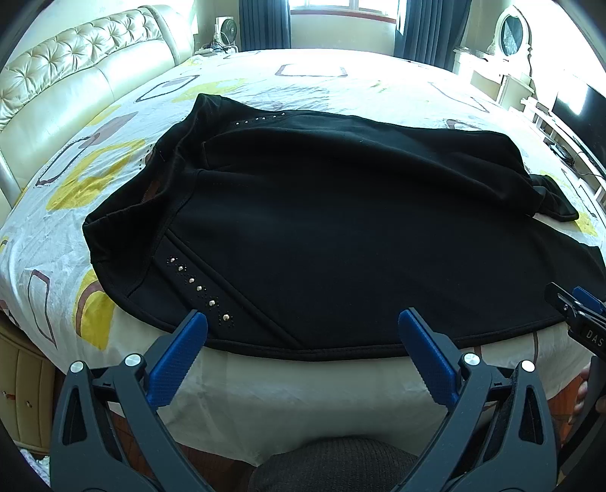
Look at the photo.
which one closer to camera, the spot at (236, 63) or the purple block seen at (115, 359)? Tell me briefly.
I don't see a purple block.
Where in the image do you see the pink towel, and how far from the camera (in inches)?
I can't find the pink towel in this picture.
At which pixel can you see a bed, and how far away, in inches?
(341, 83), 19.5 inches
